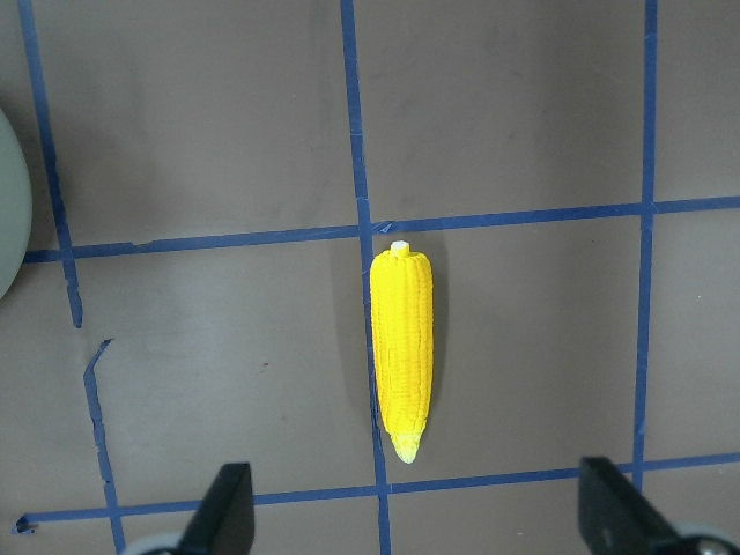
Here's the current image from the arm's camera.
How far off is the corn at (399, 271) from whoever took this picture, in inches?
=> 15.9
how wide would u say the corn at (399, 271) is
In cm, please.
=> 4.6
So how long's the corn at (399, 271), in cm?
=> 18.6
